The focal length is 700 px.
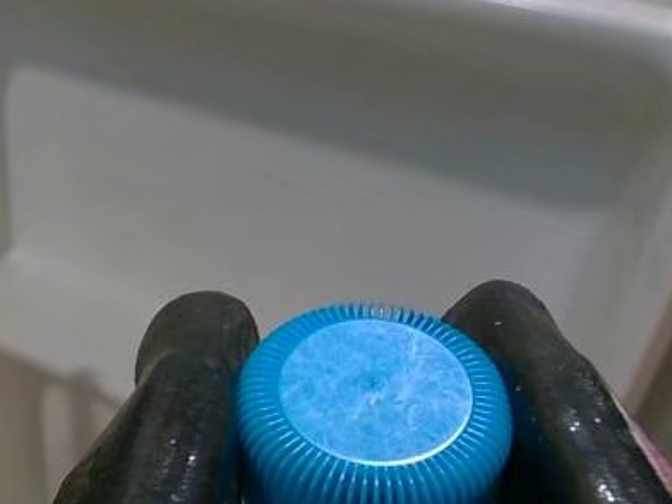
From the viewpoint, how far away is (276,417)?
0.227 ft

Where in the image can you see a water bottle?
(372, 450)

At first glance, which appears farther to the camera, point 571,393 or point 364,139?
point 364,139

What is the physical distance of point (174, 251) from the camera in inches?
13.65

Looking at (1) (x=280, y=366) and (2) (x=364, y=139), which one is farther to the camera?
(2) (x=364, y=139)

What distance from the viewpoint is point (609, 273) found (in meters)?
0.261

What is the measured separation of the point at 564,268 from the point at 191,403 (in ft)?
0.733

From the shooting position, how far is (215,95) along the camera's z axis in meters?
0.300

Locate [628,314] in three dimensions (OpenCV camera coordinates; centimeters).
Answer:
(10.7, 2.3, 25.9)

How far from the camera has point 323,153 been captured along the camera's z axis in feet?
0.954

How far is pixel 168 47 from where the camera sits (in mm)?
293

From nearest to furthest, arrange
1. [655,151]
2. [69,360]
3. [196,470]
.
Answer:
[196,470], [655,151], [69,360]

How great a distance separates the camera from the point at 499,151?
259 mm

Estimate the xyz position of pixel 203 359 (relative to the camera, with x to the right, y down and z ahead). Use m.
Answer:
(-0.015, 0.012, 0.075)

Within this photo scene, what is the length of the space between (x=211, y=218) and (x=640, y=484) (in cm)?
28.5

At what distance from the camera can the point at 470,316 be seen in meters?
0.091

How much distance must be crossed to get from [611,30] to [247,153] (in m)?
0.154

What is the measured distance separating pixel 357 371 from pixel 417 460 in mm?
12
